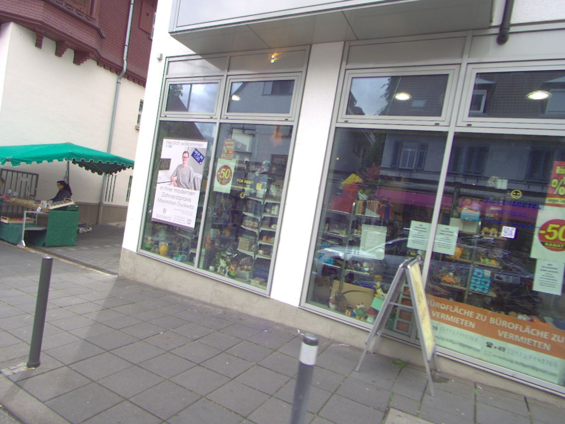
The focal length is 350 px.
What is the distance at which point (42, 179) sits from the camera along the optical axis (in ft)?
33.4

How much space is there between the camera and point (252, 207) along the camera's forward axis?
80.6 ft

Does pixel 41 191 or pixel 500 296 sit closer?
pixel 500 296

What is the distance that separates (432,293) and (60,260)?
7.10m

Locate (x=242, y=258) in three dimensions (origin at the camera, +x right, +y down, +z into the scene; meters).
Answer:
(-1.38, 1.49, 11.61)

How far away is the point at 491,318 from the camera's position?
690cm

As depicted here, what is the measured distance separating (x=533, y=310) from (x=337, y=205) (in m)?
4.97

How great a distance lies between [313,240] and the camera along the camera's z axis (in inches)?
179

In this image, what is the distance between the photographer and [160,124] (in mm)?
6027

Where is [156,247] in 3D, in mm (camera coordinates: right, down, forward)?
(-4343, 1176, 11766)

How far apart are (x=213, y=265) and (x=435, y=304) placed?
6.64 meters

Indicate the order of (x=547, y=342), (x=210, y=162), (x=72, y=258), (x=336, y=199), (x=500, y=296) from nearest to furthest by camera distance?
1. (x=336, y=199)
2. (x=210, y=162)
3. (x=547, y=342)
4. (x=500, y=296)
5. (x=72, y=258)

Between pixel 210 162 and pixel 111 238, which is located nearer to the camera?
pixel 210 162

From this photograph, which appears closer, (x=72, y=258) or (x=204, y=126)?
(x=204, y=126)

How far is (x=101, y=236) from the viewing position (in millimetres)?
10404

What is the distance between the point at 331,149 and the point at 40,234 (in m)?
7.78

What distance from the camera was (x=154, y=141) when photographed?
6036 millimetres

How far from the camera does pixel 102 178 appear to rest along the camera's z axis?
1190cm

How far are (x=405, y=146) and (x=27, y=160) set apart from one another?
7.72 metres

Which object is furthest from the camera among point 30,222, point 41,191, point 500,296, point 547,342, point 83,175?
point 83,175

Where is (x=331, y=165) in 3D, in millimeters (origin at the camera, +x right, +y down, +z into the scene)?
(616, -565, 4536)

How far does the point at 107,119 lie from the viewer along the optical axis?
11764 mm

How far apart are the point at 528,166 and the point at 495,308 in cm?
1397
